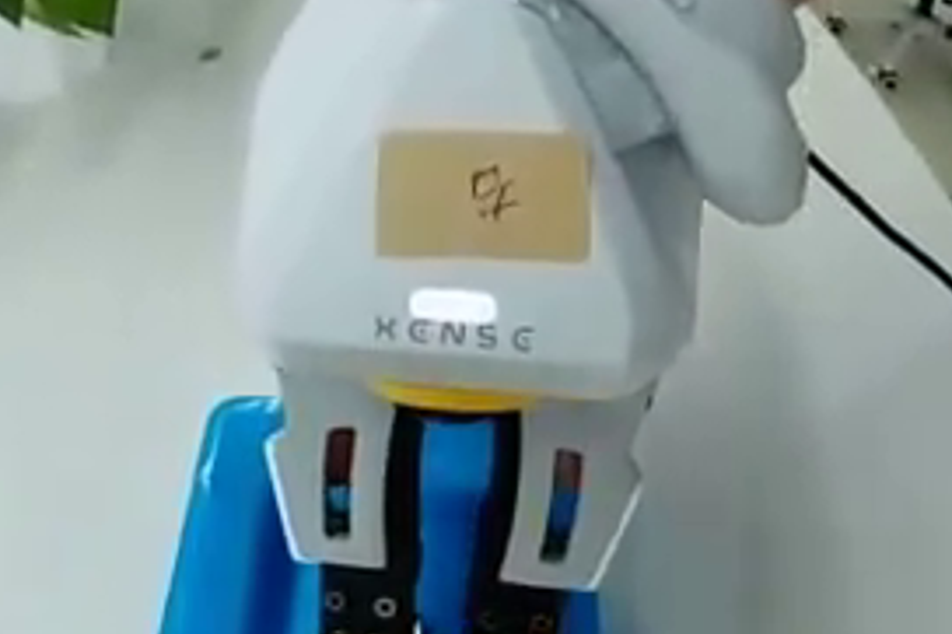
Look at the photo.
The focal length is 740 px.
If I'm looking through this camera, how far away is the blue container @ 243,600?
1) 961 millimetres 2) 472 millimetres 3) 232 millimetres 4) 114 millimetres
3
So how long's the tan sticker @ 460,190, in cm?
2.6 centimetres
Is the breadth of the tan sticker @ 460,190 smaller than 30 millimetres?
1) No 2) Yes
2
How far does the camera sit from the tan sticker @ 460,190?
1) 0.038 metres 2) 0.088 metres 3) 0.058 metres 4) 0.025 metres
2
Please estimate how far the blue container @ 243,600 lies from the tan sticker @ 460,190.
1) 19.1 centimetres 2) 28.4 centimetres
1
